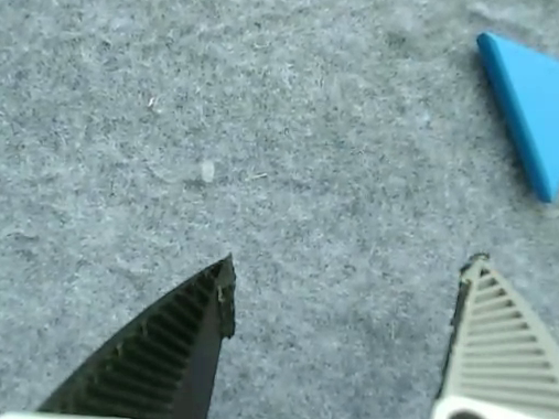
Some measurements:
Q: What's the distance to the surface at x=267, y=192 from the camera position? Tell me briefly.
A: The surface at x=267, y=192 sits 144 mm from the camera.
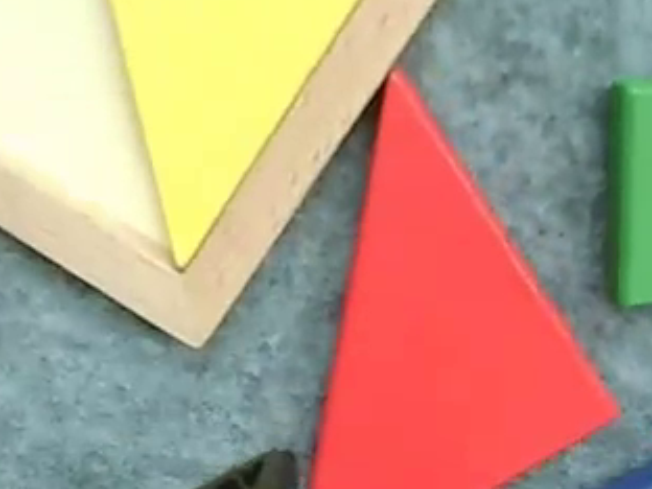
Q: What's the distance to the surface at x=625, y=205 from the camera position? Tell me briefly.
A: The surface at x=625, y=205 sits 145 mm from the camera.
